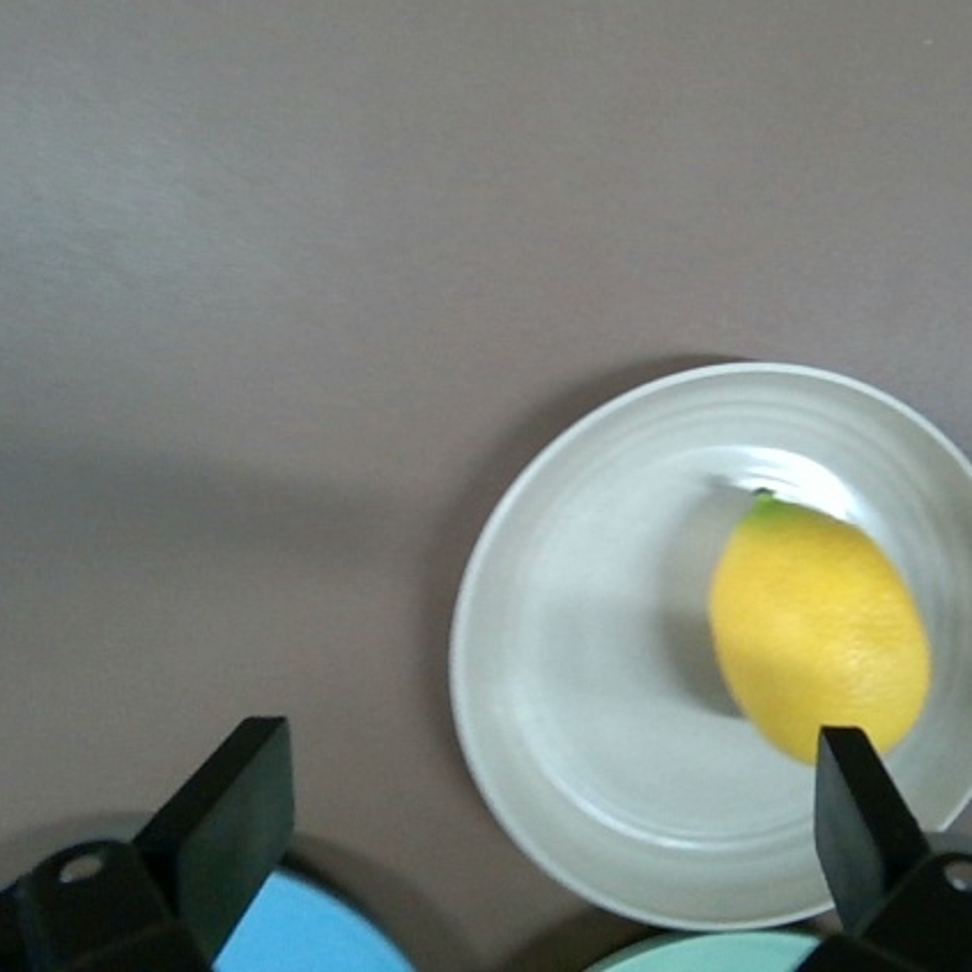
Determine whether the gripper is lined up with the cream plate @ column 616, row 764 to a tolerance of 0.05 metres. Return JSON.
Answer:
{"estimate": false}
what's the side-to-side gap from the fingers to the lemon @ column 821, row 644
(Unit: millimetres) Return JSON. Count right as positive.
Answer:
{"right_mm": 72}
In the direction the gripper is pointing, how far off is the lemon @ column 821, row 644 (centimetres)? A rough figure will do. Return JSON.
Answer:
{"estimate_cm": 10}
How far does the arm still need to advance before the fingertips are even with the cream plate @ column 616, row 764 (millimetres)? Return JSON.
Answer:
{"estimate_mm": 142}
